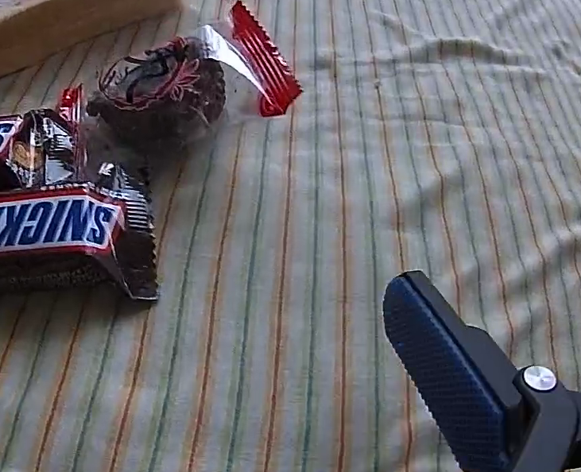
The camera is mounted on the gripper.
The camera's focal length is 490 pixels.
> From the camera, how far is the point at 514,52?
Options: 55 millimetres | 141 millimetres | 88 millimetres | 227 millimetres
227 millimetres
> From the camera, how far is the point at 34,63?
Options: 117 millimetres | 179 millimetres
179 millimetres
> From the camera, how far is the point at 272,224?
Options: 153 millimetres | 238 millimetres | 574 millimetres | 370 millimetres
153 millimetres
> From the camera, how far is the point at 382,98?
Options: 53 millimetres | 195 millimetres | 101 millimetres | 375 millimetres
195 millimetres
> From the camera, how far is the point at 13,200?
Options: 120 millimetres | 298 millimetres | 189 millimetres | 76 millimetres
120 millimetres
